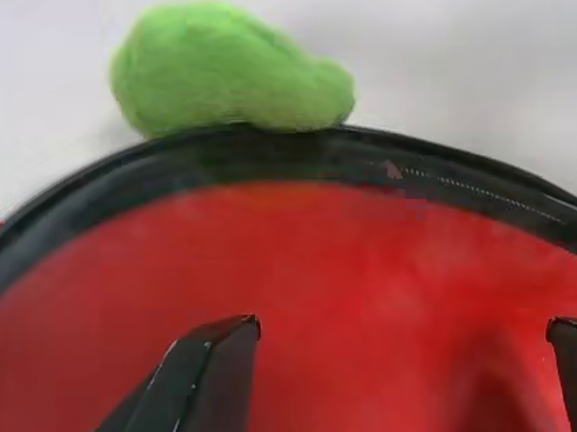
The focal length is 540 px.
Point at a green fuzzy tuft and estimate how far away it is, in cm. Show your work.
Pixel: (199, 64)
Endpoints: (110, 71), (334, 63)
Apparent size = sqrt((334 - 110)^2 + (71 - 63)^2) = 224 px
True size ≈ 6.7 cm
Distance = focal length * true size / apparent size = 540 * 6.7 / 224 = 16.2 cm
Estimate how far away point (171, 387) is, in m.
0.069
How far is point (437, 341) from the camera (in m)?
0.120
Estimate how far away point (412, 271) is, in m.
0.135
